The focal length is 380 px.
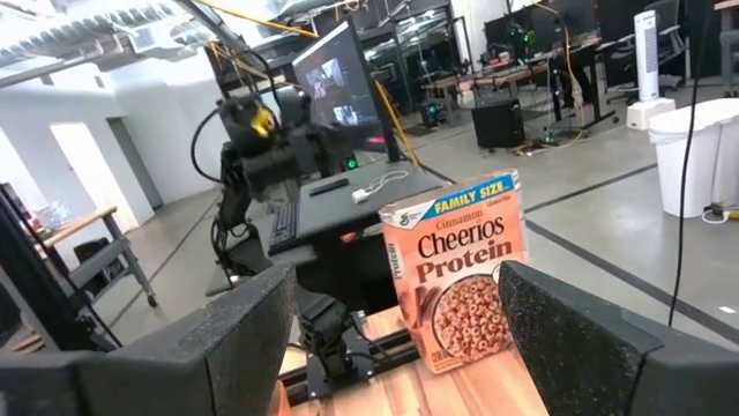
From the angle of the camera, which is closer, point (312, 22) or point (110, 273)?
point (110, 273)

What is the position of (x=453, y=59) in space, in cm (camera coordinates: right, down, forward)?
(131.2, -227.6, 562.9)

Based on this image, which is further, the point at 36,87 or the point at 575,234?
the point at 36,87

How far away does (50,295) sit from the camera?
0.55 meters

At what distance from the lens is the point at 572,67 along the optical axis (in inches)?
164.46

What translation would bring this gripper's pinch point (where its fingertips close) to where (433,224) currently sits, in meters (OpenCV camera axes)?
(0.092, 0.004, 0.465)

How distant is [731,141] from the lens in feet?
6.81

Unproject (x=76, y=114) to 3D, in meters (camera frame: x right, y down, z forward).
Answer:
(-3.989, -1.311, 5.094)

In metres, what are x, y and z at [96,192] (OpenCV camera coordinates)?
(-3.689, -0.243, 5.060)

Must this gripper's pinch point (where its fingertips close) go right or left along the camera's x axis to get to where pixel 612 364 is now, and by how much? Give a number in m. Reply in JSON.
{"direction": "right", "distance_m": 0.033}

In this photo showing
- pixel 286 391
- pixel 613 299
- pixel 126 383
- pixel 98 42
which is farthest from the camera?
pixel 98 42

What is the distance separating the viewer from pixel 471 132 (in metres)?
5.57

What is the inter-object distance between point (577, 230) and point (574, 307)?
279.6 cm

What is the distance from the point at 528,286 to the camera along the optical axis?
0.297ft

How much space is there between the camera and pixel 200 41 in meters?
5.14

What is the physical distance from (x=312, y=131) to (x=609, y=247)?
7.708 feet

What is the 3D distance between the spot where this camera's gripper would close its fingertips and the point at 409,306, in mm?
533

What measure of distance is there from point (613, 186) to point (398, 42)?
3.71m

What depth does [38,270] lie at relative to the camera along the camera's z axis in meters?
0.54

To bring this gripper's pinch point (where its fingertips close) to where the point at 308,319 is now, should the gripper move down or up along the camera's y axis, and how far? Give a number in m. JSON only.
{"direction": "down", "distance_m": 0.169}

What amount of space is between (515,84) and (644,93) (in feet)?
5.63

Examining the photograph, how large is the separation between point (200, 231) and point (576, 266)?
448.6 centimetres

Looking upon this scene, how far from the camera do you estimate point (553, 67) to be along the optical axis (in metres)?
4.26

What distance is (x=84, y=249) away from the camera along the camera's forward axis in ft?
9.92

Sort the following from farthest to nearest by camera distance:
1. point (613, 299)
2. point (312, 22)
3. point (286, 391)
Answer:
1. point (312, 22)
2. point (613, 299)
3. point (286, 391)

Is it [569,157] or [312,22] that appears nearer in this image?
[569,157]

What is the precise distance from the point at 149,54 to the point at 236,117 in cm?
585.8
